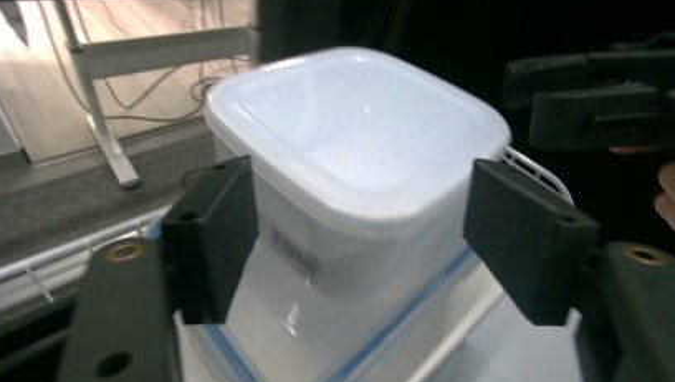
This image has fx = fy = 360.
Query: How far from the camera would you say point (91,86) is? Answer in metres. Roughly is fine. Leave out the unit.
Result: 1.4
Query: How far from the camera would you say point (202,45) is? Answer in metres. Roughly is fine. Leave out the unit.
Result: 1.6
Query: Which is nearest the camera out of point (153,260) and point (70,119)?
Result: point (153,260)
